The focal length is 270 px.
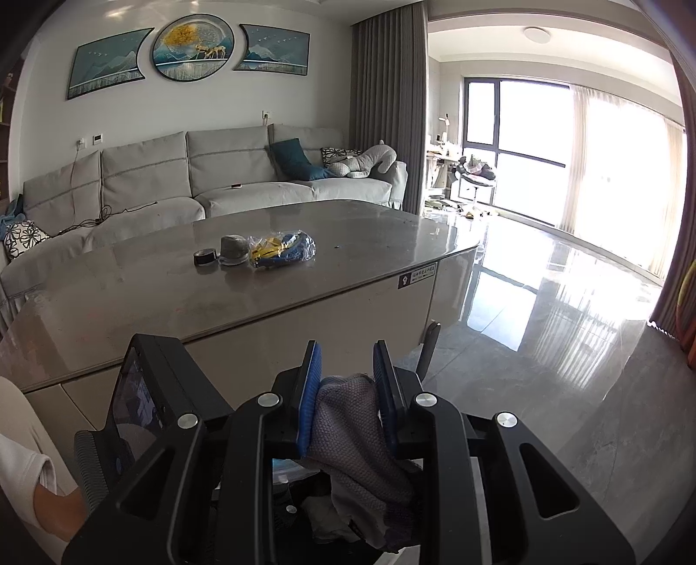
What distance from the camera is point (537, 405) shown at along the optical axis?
0.622 meters

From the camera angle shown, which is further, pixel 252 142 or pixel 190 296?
pixel 252 142

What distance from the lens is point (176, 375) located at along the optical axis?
0.096m

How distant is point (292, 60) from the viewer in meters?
1.898

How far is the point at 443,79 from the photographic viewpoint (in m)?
3.123

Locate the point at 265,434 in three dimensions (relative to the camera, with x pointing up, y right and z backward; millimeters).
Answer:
(-41, -23, -64)

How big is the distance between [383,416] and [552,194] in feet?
13.408

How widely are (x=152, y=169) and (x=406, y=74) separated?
2324 mm

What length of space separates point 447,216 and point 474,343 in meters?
2.436

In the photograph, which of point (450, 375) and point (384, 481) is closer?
point (384, 481)

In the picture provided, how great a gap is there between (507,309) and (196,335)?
1.318m

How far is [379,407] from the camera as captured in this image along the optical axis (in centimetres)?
8.8

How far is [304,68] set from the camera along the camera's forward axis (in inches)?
79.25

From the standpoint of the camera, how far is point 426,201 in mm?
3257

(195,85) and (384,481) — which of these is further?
(195,85)

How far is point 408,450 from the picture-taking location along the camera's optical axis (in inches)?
2.50

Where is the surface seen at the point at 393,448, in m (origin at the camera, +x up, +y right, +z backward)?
(-0.046, 0.013, -0.066)

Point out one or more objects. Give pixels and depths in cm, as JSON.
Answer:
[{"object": "grey cloth", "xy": [348, 417], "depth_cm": 8.7}, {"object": "table", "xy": [131, 296], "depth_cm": 34.8}]
